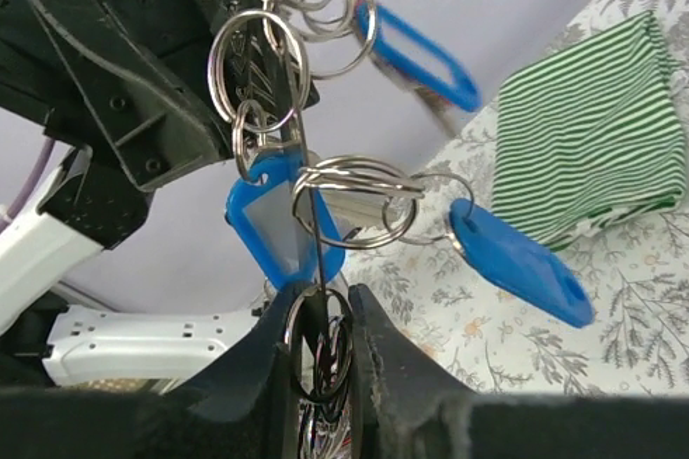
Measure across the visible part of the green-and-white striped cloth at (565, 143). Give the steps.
True span: about 18.1 cm
Edge pixels: (497, 167), (672, 106)
Apparent span = sqrt((672 - 497)^2 + (167 - 106)^2) = 185 px
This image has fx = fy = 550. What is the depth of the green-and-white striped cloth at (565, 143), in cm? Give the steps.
Distance from the camera = focal length * true span / apparent span = 550 * 18.1 / 185 = 53.8 cm
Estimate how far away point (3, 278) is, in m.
0.421
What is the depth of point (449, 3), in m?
0.725
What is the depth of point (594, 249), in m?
0.498
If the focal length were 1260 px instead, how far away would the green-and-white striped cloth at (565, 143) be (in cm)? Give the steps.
Distance from the camera = focal length * true span / apparent span = 1260 * 18.1 / 185 = 123.3 cm
